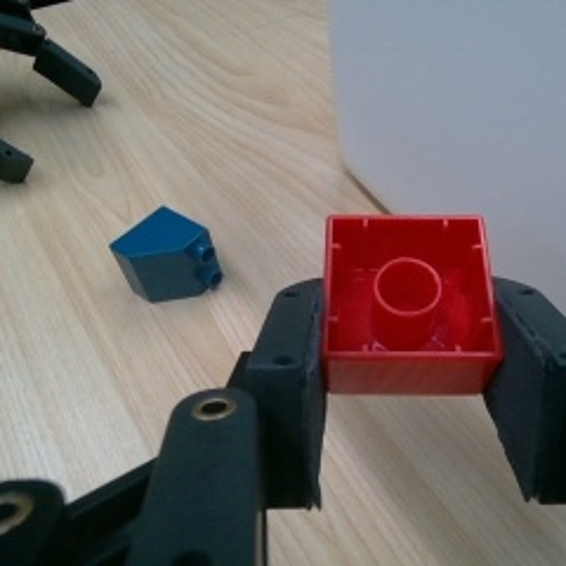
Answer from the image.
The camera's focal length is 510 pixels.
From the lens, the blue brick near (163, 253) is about 21.5 centimeters away.
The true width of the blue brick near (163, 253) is 4.1 centimeters.
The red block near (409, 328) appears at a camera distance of 9.5 centimeters.
